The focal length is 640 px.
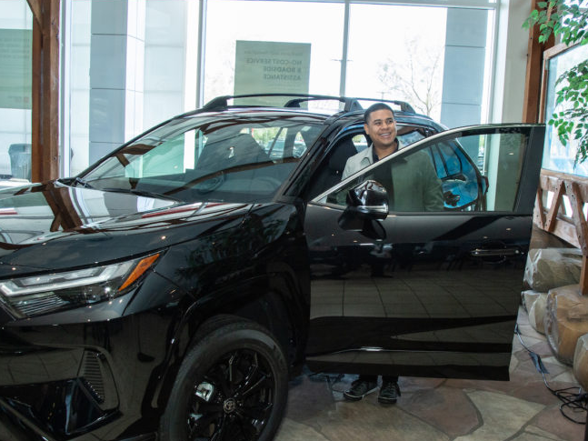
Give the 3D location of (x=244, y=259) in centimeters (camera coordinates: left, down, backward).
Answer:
(19, 15, -256)

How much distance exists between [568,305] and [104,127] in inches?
301

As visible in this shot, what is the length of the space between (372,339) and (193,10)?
763 cm

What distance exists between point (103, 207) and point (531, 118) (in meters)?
5.78

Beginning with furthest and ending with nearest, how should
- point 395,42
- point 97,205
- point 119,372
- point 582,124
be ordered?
point 395,42, point 582,124, point 97,205, point 119,372

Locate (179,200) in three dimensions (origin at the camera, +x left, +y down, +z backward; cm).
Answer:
(51, -9, -289)

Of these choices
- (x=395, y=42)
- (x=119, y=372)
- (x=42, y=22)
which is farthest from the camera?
(x=395, y=42)

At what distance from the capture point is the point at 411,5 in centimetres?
906

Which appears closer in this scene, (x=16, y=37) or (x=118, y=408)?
(x=118, y=408)

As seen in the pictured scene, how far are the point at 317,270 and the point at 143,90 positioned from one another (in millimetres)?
7585

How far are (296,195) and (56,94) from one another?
5.52 m

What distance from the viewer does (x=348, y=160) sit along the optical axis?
337 cm

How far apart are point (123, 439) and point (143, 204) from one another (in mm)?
1016

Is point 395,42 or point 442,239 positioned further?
point 395,42

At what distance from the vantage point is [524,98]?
7415mm

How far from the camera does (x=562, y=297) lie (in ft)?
14.6

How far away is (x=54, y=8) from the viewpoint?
7415 millimetres

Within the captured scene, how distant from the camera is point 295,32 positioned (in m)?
9.23

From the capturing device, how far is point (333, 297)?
290 centimetres

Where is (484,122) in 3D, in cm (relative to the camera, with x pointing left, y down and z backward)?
(-287, -148, -953)

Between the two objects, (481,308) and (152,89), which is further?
(152,89)

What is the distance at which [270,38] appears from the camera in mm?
9302

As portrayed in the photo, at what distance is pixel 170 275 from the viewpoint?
2274mm
